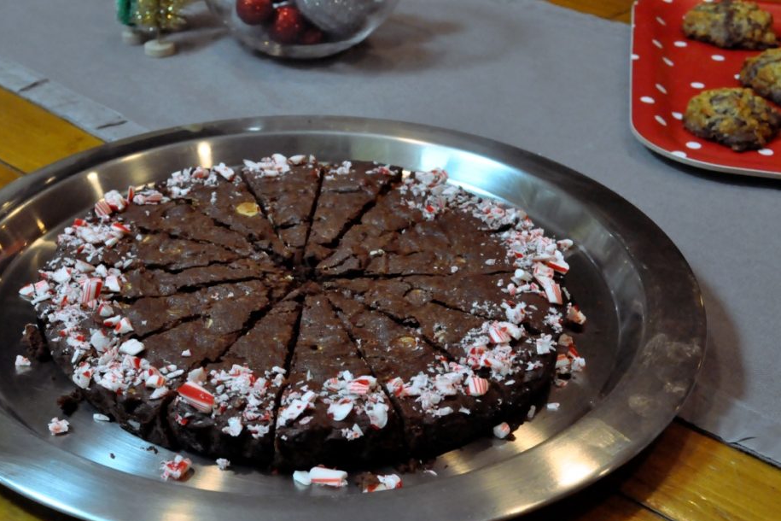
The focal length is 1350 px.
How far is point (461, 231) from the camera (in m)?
0.661
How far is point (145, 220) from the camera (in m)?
0.673
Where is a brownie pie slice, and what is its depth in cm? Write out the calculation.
Location: (333, 400)
Edges: (311, 295), (346, 465)
Span in pixels = √((346 − 311)² + (465 − 295)²) = 174 px
Physical span ≈ 7.0 cm
Depth = focal length × physical span ÷ span in pixels = 1350 × 7.0 ÷ 174 = 54.3 cm
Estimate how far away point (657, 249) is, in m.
0.636
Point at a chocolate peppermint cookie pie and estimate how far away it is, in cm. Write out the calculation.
Location: (306, 312)
Edges: (20, 294), (583, 321)
Span in pixels = √((583 − 20)² + (321 − 294)²) = 564 px
Physical span ≈ 25.1 cm
Depth = focal length × physical span ÷ span in pixels = 1350 × 25.1 ÷ 564 = 60.1 cm
